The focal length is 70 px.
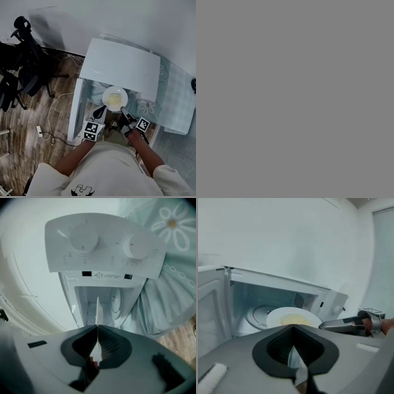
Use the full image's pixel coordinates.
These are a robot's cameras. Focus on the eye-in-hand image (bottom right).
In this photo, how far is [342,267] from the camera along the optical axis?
2.486 feet

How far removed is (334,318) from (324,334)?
0.263 meters

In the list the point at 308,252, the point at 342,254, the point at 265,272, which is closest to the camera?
the point at 265,272

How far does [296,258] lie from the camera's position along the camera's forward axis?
0.592 metres

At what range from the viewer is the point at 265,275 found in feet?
0.544

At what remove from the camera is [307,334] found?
0.081 m

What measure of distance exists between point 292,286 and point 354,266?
3.512 feet

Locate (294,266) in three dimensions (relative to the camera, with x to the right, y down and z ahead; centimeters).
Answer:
(-1.3, -27.2, 61.7)

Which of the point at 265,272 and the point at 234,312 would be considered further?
the point at 234,312

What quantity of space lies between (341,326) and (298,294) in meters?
0.300

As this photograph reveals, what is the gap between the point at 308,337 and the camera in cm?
7.8

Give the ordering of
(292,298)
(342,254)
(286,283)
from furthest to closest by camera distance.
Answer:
(342,254), (292,298), (286,283)

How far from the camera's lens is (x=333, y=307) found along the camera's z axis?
0.261 metres

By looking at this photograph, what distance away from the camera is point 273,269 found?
0.577 metres

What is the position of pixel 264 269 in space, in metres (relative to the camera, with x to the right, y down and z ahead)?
(-0.274, -0.227, 0.558)

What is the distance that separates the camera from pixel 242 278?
0.491 feet

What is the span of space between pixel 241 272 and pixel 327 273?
2.603 ft

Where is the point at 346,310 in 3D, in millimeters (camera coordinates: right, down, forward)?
(691, 207, 847)

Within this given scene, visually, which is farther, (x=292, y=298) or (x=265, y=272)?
(x=292, y=298)

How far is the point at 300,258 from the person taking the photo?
60.5cm

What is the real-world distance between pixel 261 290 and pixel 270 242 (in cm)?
42.1

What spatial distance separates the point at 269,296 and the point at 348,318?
439 mm

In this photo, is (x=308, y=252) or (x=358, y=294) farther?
(x=358, y=294)
